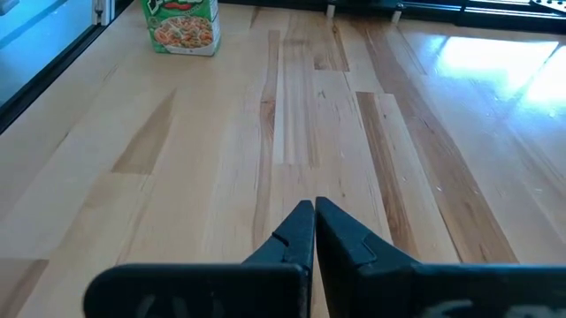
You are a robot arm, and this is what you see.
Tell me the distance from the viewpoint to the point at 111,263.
Approximately 17.6 centimetres
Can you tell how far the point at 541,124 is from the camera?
Approximately 31.0 centimetres
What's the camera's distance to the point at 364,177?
Approximately 23.9 centimetres
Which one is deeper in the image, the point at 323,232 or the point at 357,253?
The point at 323,232
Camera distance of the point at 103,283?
Approximately 3.5 centimetres
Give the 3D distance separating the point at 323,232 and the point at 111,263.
Approximately 15.7 centimetres
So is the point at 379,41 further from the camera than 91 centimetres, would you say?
No
